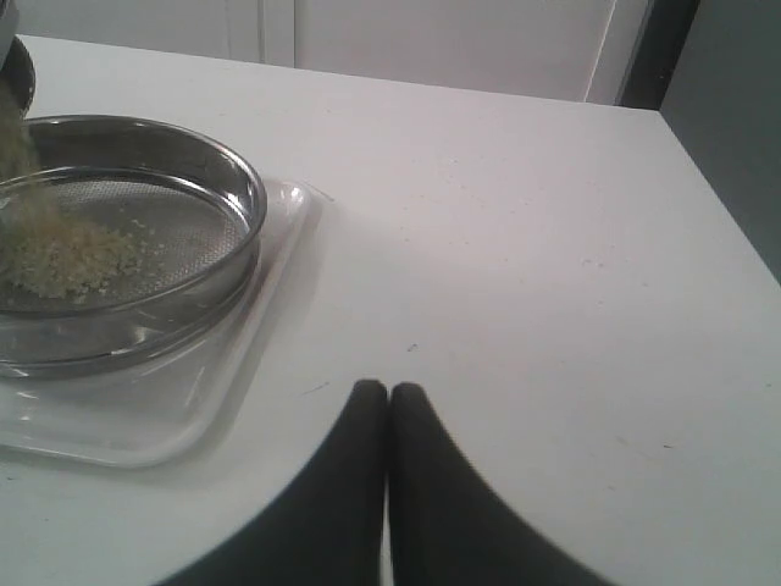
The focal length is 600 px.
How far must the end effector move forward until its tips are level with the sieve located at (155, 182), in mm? 328 mm
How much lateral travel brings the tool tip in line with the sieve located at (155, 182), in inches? 6.4 in left
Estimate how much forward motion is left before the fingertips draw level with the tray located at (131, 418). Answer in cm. 15.0 cm
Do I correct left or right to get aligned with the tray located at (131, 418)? Left
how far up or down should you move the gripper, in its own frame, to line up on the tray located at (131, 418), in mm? 98 mm down
